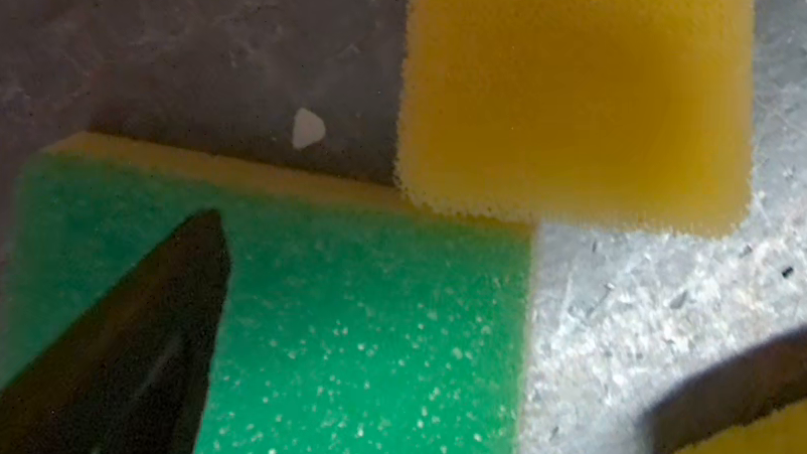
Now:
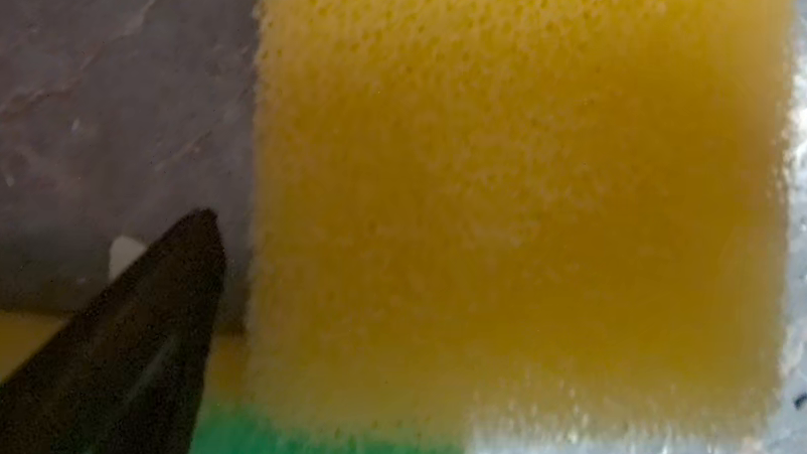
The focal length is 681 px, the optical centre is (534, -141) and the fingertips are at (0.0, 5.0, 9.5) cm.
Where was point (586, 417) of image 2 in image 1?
[615, 211]
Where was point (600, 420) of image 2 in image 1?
[624, 213]
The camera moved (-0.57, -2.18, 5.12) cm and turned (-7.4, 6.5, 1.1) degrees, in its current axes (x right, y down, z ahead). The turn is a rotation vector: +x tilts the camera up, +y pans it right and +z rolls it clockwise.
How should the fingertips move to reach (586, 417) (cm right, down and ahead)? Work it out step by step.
Same point in image 1: (615, 211)
Lens distortion: small
Without the rotation = (615, 211) rotated by (7.4, -6.5, -1.1) degrees = (540, 103)
Shift in y = 103 - 417 = -314 px
Pixels from centre = 103 - (-141) = 244 px
Depth = (focal length * move down - pixels from centre * move ahead) / shift = (681 * (-2.18) - 244 * 5.12) / (-314) = (-1484.58 - 1249.28) / (-314) = -2733.86 / (-314) = 8.7 cm
Right of the camera ≈ 0.7 cm
Down from the camera ≈ 6.7 cm
From the fingertips = (right, down, depth) - fingertips = (0.7, 6.7, 8.7) - (0.0, 5.0, 9.5) = (0.7, 1.7, -0.8) cm
Between the fingers? maybe
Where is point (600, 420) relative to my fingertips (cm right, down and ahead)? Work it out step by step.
Same point in image 1: (624, 213)
Lens distortion: small
Without the rotation = (624, 213) rotated by (7.4, -6.5, -1.1) degrees = (549, 104)
Shift in y = 104 - 420 = -316 px
Pixels from centre = 104 - (-141) = 245 px
Depth = (focal length * move down - pixels from centre * move ahead) / shift = (681 * (-2.18) - 245 * 5.12) / (-316) = (-1484.58 - 1254.4) / (-316) = -2738.98 / (-316) = 8.7 cm
Right of the camera ≈ 0.8 cm
Down from the camera ≈ 6.7 cm
From the fingertips = (right, down, depth) - fingertips = (0.8, 6.7, 8.7) - (0.0, 5.0, 9.5) = (0.8, 1.7, -0.8) cm
Between the fingers? maybe
